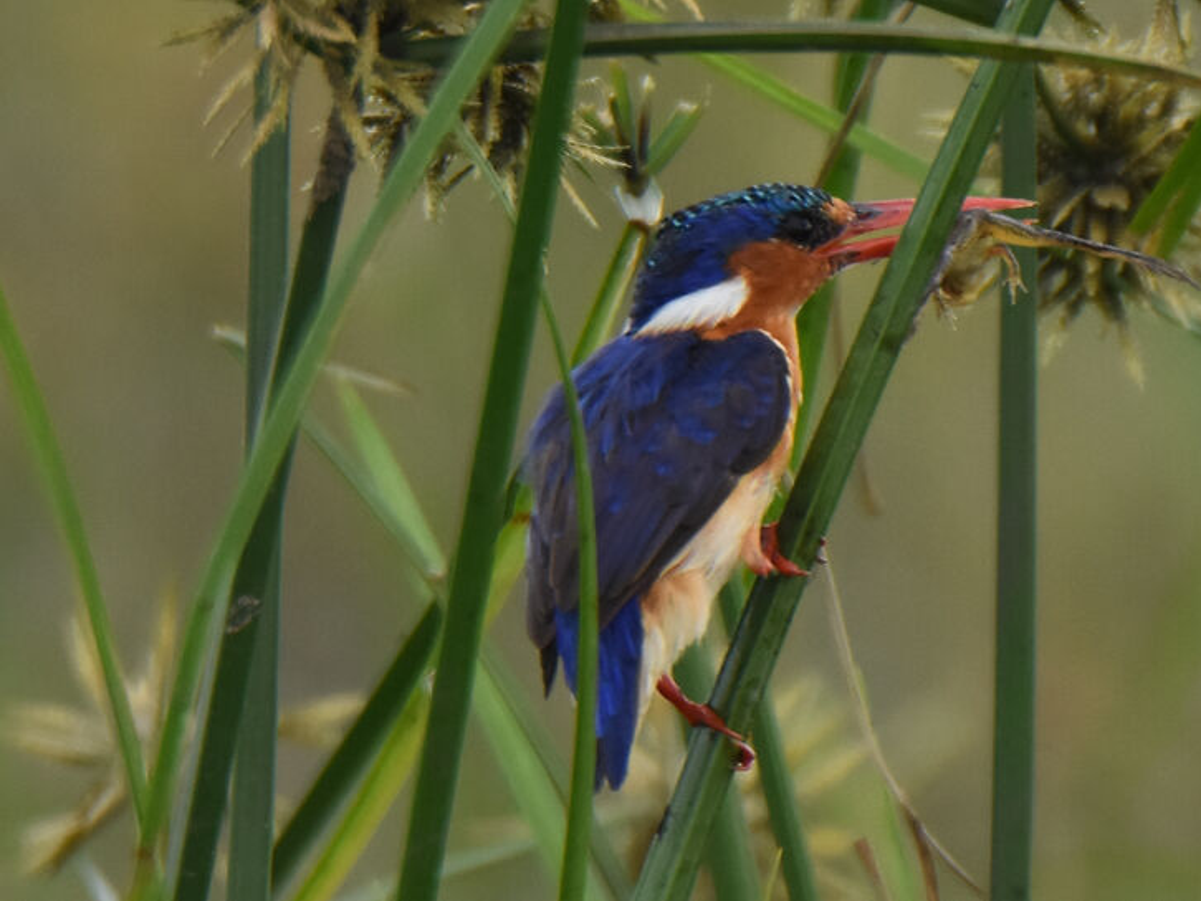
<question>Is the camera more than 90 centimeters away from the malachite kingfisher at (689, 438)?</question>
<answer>No.</answer>
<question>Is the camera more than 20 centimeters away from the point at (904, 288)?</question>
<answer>Yes.</answer>
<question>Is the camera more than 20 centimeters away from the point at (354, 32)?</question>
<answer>Yes.</answer>
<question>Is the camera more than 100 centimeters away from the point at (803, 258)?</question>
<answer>No.</answer>
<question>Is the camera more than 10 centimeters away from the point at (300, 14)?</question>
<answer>Yes.</answer>
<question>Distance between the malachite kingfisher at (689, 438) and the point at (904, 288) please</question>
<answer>Roughly 10.3 centimeters.</answer>
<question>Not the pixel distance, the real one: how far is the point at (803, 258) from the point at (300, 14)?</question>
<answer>Roughly 15.0 centimeters.</answer>
